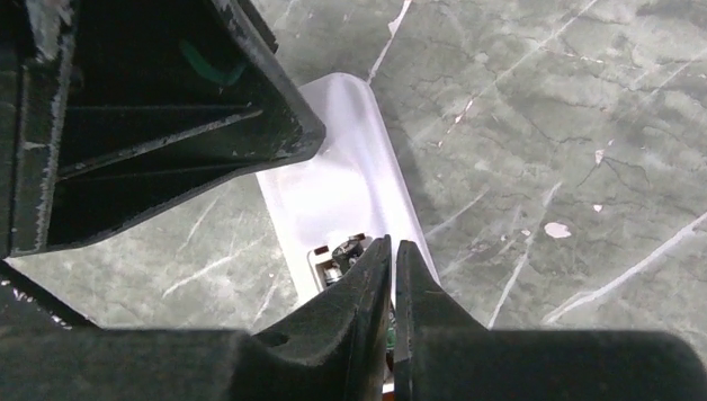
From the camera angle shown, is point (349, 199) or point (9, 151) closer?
point (9, 151)

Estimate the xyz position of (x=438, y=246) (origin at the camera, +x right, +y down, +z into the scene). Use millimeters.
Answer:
(31, 16, 175)

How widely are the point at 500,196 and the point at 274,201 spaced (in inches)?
3.27

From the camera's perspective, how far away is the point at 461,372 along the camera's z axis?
0.103 ft

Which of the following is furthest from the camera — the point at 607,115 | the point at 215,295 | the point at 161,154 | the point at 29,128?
the point at 215,295

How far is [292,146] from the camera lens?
147 millimetres

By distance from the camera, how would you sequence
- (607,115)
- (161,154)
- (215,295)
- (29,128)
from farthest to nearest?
(215,295) > (607,115) > (161,154) > (29,128)

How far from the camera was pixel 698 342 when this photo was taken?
0.149 m

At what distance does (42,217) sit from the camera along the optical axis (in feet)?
0.319

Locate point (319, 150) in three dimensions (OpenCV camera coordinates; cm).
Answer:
(-1.1, -1.7, 17.1)

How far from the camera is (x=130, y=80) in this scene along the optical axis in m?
0.101

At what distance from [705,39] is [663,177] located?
4.5cm

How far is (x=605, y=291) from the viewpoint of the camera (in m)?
0.158

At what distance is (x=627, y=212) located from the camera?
0.153 m

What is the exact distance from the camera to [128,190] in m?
0.119

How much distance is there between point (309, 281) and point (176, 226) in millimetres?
66

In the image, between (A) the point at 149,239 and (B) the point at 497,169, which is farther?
(A) the point at 149,239

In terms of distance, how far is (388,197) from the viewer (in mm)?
165

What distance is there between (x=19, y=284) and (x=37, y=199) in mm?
180

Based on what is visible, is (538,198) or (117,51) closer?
(117,51)

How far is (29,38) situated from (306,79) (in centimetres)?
12.0

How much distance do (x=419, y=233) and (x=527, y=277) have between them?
4.1cm

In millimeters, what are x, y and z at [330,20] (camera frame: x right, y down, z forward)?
(-8, -67, 182)
